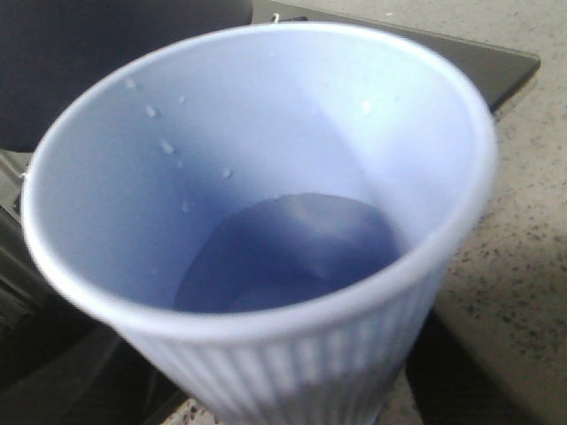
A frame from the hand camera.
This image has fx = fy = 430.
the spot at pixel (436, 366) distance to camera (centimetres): 9.6
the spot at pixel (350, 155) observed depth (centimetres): 11.0
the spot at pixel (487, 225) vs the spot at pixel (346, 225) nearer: spot at pixel (346, 225)
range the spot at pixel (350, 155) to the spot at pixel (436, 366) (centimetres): 5.3
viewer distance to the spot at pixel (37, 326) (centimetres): 21.1
